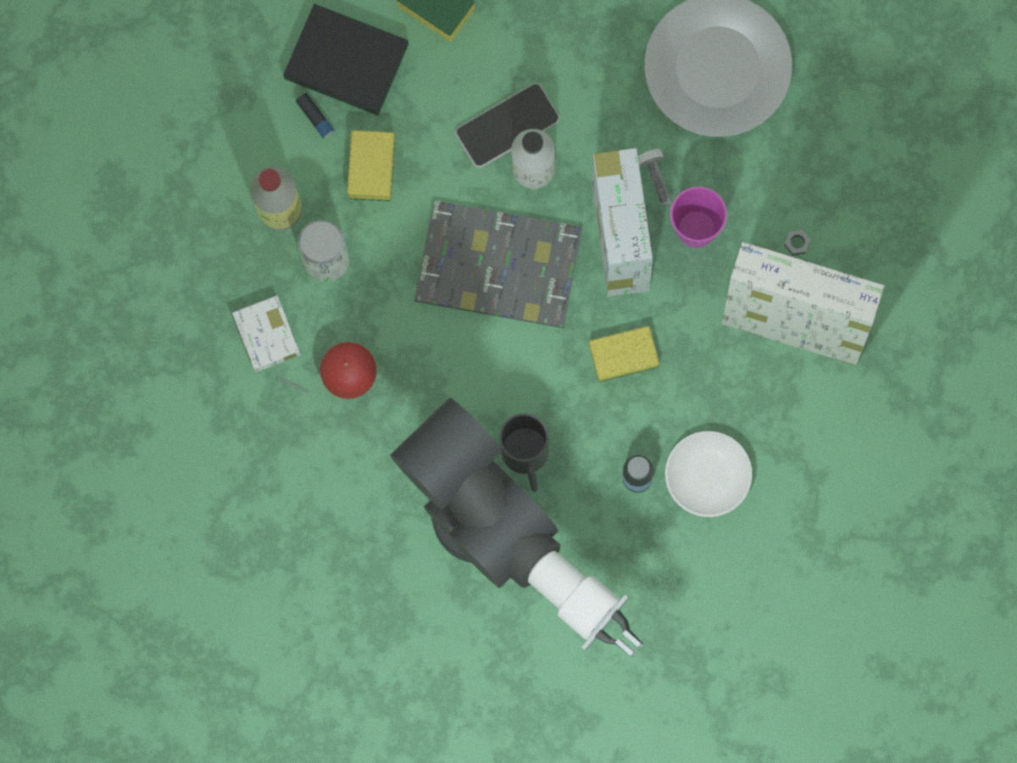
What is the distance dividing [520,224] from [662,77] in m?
0.299

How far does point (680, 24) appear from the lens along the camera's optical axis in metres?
5.376

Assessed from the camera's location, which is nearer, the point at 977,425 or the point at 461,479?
the point at 461,479

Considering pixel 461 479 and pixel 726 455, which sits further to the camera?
pixel 726 455

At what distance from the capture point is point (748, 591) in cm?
523.3

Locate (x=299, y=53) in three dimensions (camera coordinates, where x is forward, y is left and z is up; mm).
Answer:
(5364, 304, 476)

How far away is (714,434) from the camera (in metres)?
5.248

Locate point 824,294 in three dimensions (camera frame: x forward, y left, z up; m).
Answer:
(4.990, -0.427, 0.118)

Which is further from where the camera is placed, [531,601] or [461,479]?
[531,601]

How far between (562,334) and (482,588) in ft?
1.264

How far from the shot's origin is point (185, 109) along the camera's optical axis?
5.377 meters

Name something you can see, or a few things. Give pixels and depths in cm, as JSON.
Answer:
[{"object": "battery", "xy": [314, 115], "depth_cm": 535.0}, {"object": "box", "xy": [801, 303], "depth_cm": 501.2}]

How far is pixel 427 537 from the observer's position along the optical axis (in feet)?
17.243

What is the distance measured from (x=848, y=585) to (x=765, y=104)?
0.709 meters

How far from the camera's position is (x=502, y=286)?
5310 mm

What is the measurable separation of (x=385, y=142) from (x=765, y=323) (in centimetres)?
61.3

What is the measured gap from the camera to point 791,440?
17.295ft

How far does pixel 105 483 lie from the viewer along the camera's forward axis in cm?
527.8
